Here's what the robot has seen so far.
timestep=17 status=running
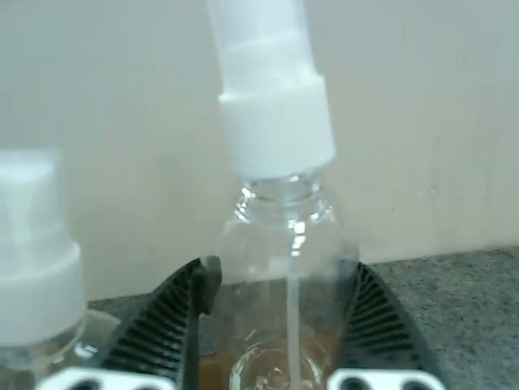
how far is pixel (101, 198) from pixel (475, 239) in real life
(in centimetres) 26.0
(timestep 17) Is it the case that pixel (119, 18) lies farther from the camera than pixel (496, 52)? No.
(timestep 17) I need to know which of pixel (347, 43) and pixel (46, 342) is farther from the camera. pixel (347, 43)
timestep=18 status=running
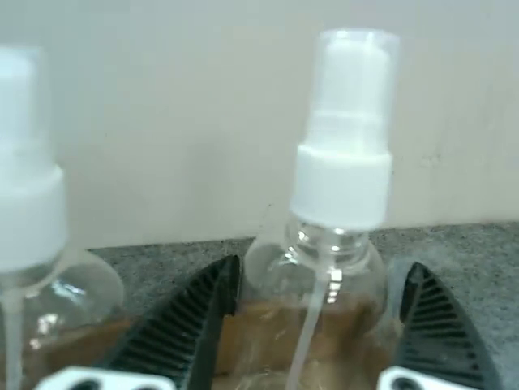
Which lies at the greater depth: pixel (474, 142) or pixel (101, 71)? pixel (474, 142)
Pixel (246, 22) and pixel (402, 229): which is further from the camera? pixel (402, 229)
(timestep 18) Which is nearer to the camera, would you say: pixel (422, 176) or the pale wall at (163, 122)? pale wall at (163, 122)
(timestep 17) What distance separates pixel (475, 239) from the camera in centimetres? 27.1
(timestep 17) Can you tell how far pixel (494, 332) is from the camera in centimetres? 20.6
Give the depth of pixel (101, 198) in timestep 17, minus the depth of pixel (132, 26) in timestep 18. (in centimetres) 4.2
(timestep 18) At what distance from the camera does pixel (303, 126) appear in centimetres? 21.8
